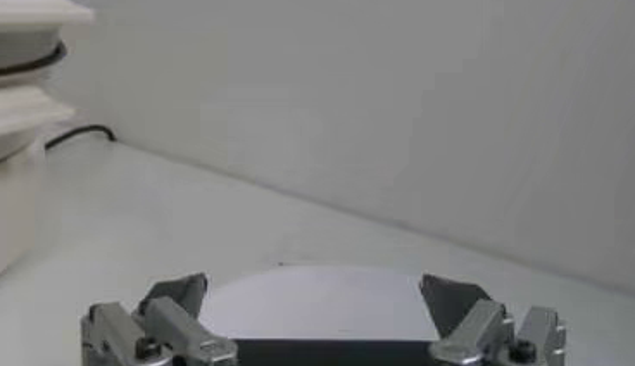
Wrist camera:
1. At what distance from the camera does point 570,171 appear in metres?
Approximately 0.540 m.
2. What's the range from the camera to point 554,252 in metres?
Approximately 0.567 m.
3. Next: point 132,59 or point 413,283, which is closer to the camera?
Point 413,283.
4. Tell me if point 444,6 is beyond 0.3 m from the camera.
Yes.
